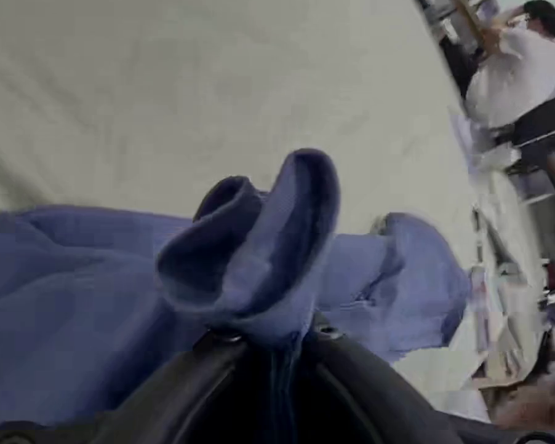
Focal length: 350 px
The point at (68, 374) appears at a camera distance of 12.5 centimeters.
In this image, the point at (489, 163) is behind the point at (436, 146) by roughly 22.2 centimeters.
Seen from the camera, of the point at (366, 264) and the point at (336, 66) the further one is the point at (336, 66).
